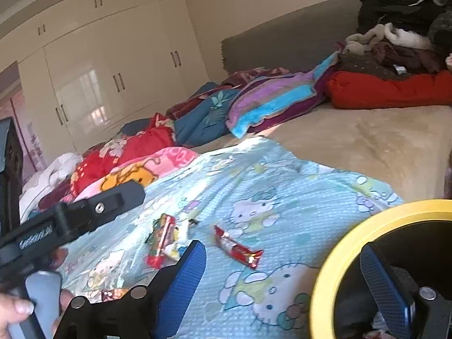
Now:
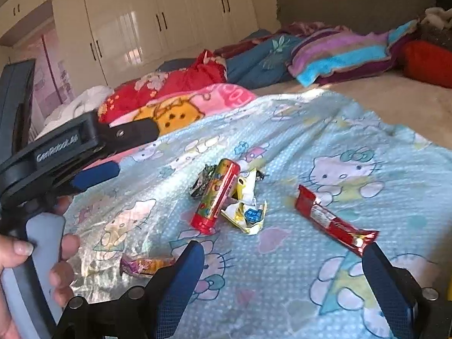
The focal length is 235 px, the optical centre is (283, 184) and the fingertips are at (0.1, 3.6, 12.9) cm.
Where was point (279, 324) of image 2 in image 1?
[199, 318]
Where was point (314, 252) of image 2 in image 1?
[223, 270]
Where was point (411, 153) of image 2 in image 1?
[307, 184]
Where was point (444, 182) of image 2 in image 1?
[332, 202]
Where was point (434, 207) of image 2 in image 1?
[319, 224]
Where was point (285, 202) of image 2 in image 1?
[209, 240]
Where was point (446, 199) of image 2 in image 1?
[333, 216]
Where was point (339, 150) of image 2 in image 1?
[251, 193]
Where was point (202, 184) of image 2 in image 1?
[152, 234]
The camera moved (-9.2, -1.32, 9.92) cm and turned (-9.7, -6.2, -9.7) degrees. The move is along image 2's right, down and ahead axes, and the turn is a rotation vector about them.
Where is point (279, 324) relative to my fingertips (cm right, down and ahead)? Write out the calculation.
Match in image 1: (199, 318)
Lens distortion: too large to triangulate
Depth by eye ~ 16.6 cm
Right of the camera ~ -0.3 cm
Down from the camera ~ 11.4 cm
From the fingertips = (right, down, depth) - fingertips = (-0.3, 11.4, 16.6) - (0.1, 3.6, 12.9) = (-0.4, 7.8, 3.7) cm
Would the fingertips close on that exact spot? no
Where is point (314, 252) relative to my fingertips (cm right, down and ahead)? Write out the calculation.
Match in image 1: (223, 270)
Lens distortion: too large to triangulate
Depth by eye ~ 21.8 cm
Right of the camera ~ 3.0 cm
Down from the camera ~ 6.6 cm
From the fingertips = (right, down, depth) - fingertips = (3.0, 6.6, 21.8) - (0.1, 3.6, 12.9) = (2.9, 3.0, 8.9) cm
Would the fingertips close on that exact spot? no
